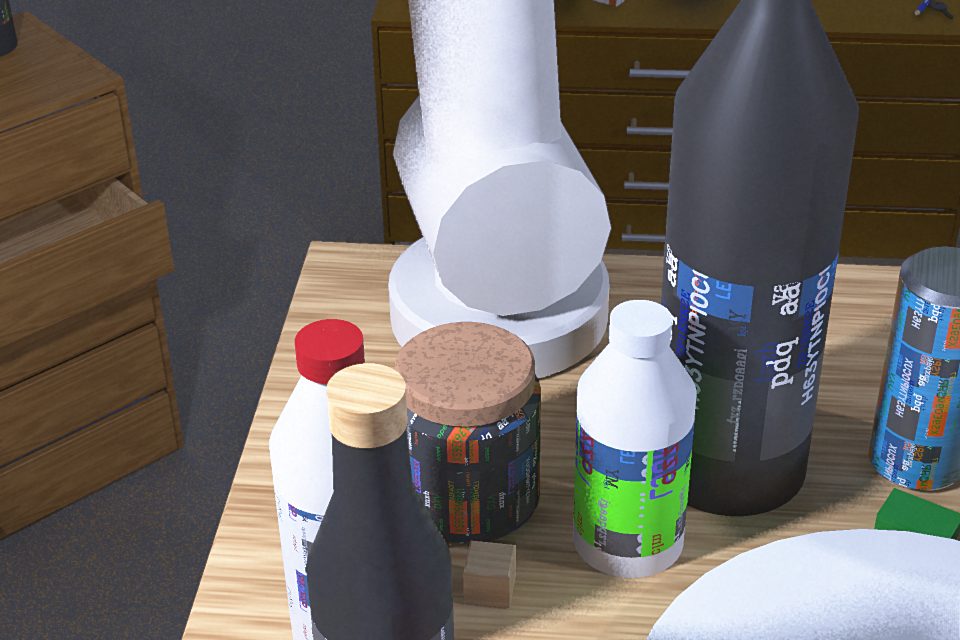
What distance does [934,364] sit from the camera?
2.727ft

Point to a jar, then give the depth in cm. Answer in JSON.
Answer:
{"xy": [473, 428], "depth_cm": 80.9}

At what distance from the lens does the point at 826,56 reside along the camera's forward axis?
740 millimetres

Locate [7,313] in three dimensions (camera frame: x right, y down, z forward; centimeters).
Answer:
(-56.3, -0.8, 189.7)

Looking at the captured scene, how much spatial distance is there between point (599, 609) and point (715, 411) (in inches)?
4.70

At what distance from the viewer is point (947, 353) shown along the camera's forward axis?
825 mm

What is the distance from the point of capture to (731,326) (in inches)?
31.44

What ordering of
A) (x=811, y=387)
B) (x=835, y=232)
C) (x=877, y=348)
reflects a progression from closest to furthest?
(x=835, y=232) → (x=811, y=387) → (x=877, y=348)

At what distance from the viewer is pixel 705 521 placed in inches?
34.30

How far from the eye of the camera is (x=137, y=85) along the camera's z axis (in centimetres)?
320.5

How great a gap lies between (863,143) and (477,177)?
1.610 m

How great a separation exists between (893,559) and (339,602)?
0.332m

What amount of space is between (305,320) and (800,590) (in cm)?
37.3

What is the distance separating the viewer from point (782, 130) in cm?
73.4

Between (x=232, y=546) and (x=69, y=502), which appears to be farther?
(x=69, y=502)

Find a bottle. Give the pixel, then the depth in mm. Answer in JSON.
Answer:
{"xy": [376, 524], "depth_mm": 622}

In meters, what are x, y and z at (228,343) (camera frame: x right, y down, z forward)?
(-0.397, 0.037, 2.518)

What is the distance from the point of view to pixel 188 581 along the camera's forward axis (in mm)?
2105

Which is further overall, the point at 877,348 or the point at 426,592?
the point at 877,348
